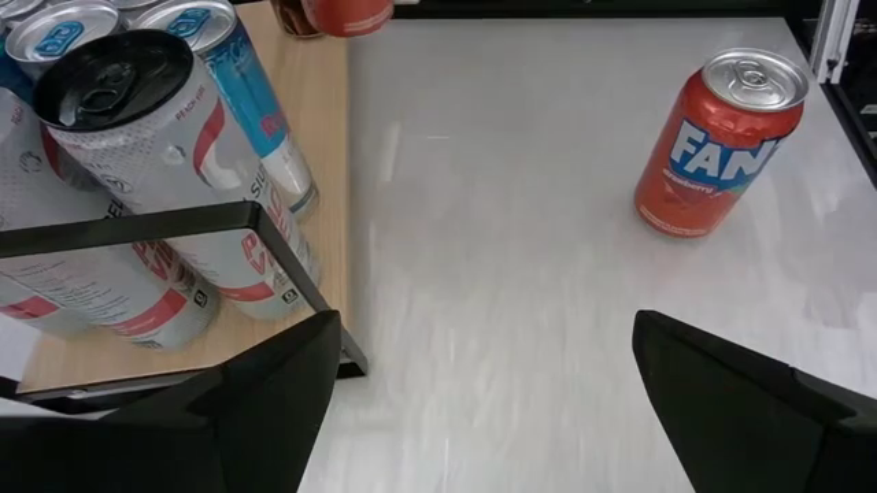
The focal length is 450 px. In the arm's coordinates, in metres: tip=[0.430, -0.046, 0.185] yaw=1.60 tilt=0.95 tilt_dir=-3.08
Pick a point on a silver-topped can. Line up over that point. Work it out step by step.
Silver-topped can: at (77, 21)
Going straight down, the gripper lands at: (474, 462)
Error right in the image ≈ -0.191 m
Error up in the image ≈ 0.171 m
Image right, in the arm's axes = (cos(yaw), sin(yaw)) = (cos(1.60), sin(1.60)) = (-0.029, 1.000)
Image up, in the arm's axes = (-sin(yaw), cos(yaw)) = (-1.000, -0.029)
Move = error right * image right + error up * image up = -0.191 * (-0.029, 1.000) + 0.171 * (-1.000, -0.029) = (-0.165, -0.196) m
New position = tip + move = (0.430, -0.046) + (-0.165, -0.196) = (0.265, -0.242) m
Distance to move = sqrt((-0.165)^2 + (-0.196)^2) = 0.256 m
Lined up already (within 0.02 m)? 0.256 >= 0.02, so no
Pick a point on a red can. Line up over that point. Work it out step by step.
Red can: at (737, 108)
Going straight down, the gripper lands at: (474, 462)
Error right in the image ≈ 0.150 m
Error up in the image ≈ 0.155 m
Image right, in the arm's axes = (cos(yaw), sin(yaw)) = (cos(1.60), sin(1.60)) = (-0.029, 1.000)
Image up, in the arm's axes = (-sin(yaw), cos(yaw)) = (-1.000, -0.029)
Move = error right * image right + error up * image up = 0.150 * (-0.029, 1.000) + 0.155 * (-1.000, -0.029) = (-0.159, 0.146) m
New position = tip + move = (0.430, -0.046) + (-0.159, 0.146) = (0.271, 0.100) m
Distance to move = sqrt((-0.159)^2 + 0.146^2) = 0.216 m
Lined up already (within 0.02 m)? 0.216 >= 0.02, so no
